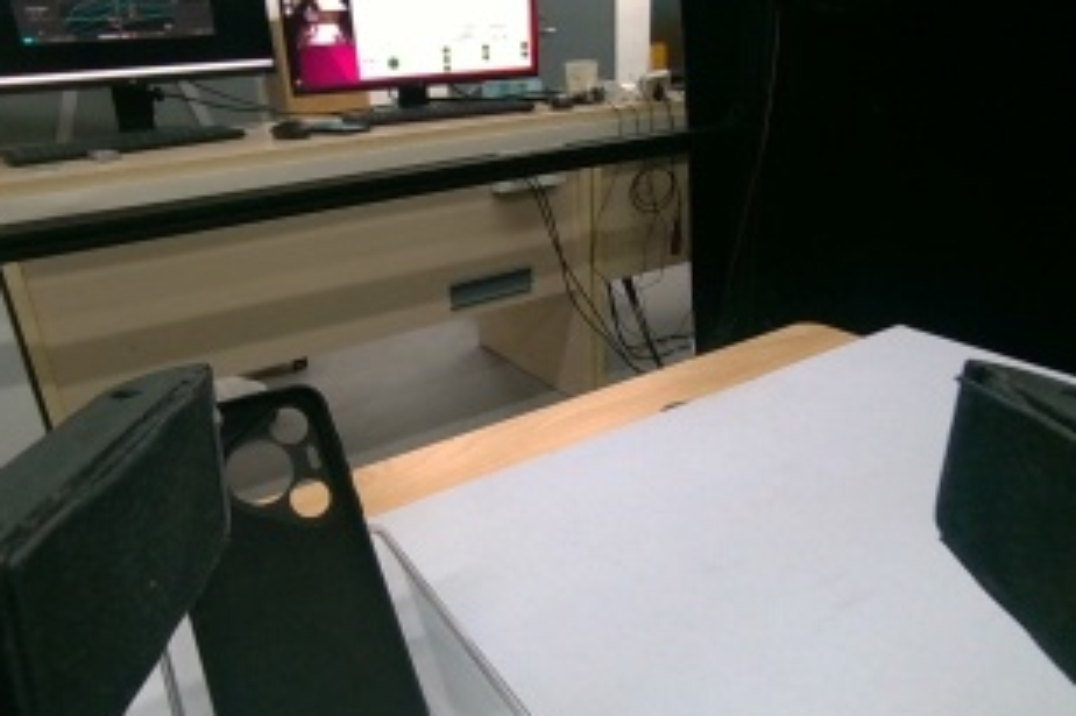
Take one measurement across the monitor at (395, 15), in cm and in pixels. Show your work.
Physical size ≈ 59.0 cm
Endpoints: (281, 15), (536, 15)
Size in the image = 536 - 281 = 255 px
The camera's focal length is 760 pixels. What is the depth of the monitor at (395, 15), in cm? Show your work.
Distance = focal length · physical size / size in the image = 760 · 59.0 / 255 = 175.8 cm
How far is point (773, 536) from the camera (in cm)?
43.7
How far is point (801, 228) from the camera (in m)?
1.573
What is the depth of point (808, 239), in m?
1.590
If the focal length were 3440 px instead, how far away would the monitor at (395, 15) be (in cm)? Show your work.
Distance = focal length · physical size / size in the image = 3440 · 59.0 / 255 = 795.9 cm
